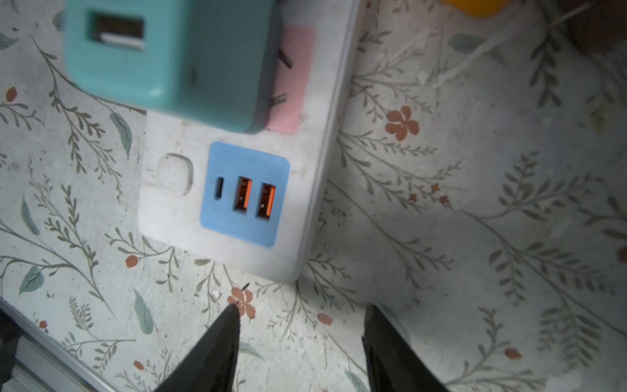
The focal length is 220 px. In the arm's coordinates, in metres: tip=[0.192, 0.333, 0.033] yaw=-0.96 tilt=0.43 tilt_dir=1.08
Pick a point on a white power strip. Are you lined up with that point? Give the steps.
White power strip: at (179, 139)
Going straight down, the gripper lands at: (313, 289)
Gap right in the image ≈ -0.051 m
Gap up in the image ≈ 0.071 m
Image right, in the arm's axes = (cos(yaw), sin(yaw)) = (cos(-0.96), sin(-0.96)) = (0.574, -0.819)
Image up, in the arm's axes = (-sin(yaw), cos(yaw)) = (0.819, 0.574)
Move = gap right · image right + gap up · image up = -0.051 · (0.574, -0.819) + 0.071 · (0.819, 0.574) = (0.029, 0.083) m
Target = tip + move = (0.192, 0.333) + (0.029, 0.083) = (0.221, 0.416) m
Length of the move = √(0.029² + 0.083²) = 0.088 m
Lined up (within 0.02 m)? 0.088 ≥ 0.02, so no
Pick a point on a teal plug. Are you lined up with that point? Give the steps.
Teal plug: at (179, 57)
Going straight down, the gripper lands at: (313, 289)
Gap right in the image ≈ -0.018 m
Gap up in the image ≈ 0.081 m
Image right, in the arm's axes = (cos(yaw), sin(yaw)) = (cos(-0.96), sin(-0.96)) = (0.574, -0.819)
Image up, in the arm's axes = (-sin(yaw), cos(yaw)) = (0.819, 0.574)
Move = gap right · image right + gap up · image up = -0.018 · (0.574, -0.819) + 0.081 · (0.819, 0.574) = (0.056, 0.061) m
Target = tip + move = (0.192, 0.333) + (0.056, 0.061) = (0.248, 0.394) m
Length of the move = √(0.056² + 0.061²) = 0.083 m
Lined up (within 0.02 m)? 0.083 ≥ 0.02, so no
